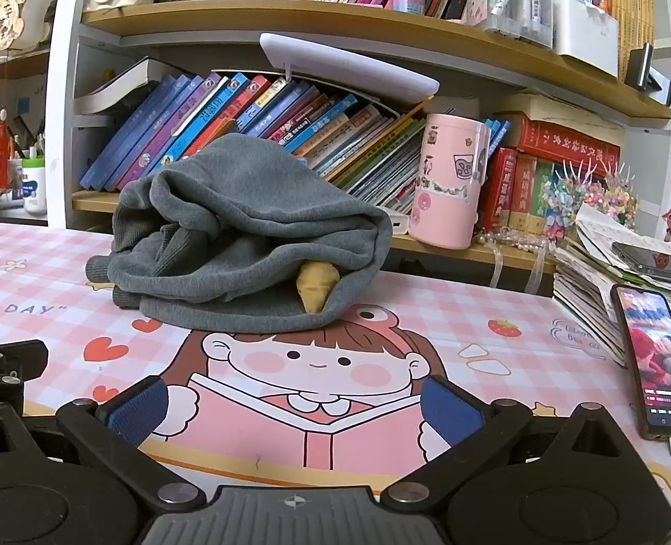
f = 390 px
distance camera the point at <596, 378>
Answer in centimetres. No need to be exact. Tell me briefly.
Depth: 29 centimeters.
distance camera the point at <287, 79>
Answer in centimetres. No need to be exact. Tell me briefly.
Depth: 45 centimeters.
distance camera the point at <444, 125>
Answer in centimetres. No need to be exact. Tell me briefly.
Depth: 43 centimeters.
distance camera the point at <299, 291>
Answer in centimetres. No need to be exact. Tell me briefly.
Depth: 32 centimeters.
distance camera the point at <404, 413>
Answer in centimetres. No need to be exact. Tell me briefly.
Depth: 23 centimeters.
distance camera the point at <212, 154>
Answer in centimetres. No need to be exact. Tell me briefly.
Depth: 39 centimeters.
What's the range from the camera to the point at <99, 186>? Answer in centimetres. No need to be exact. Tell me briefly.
About 54 centimeters.
